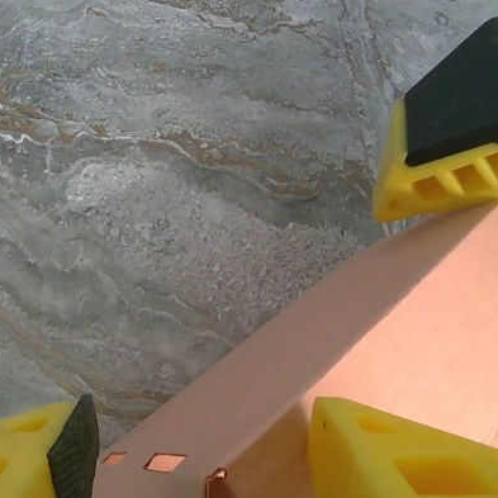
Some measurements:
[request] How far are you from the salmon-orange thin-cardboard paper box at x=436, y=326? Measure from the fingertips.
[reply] approx 0.065 m
